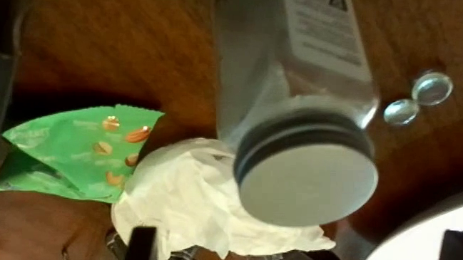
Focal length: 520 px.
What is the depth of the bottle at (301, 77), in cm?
17.6
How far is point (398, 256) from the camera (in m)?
0.40
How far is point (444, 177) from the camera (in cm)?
35.2
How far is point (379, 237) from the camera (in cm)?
42.4
